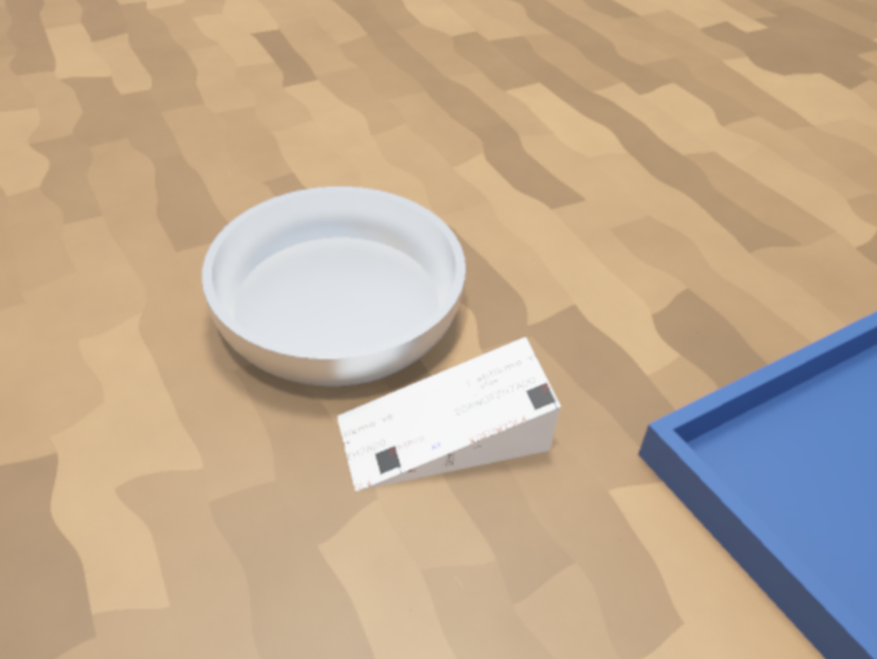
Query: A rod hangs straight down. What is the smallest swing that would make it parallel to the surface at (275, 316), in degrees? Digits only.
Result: 90
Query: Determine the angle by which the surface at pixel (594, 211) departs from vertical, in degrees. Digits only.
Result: 90
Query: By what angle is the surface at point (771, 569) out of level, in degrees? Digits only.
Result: 90
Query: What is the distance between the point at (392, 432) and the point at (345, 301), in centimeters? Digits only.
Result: 9.1
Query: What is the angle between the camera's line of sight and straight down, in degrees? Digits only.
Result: 45
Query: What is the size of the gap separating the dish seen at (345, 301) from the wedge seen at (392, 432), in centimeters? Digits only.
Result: 1.0
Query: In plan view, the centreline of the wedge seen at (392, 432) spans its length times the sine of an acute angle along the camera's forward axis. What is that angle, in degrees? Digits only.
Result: 16
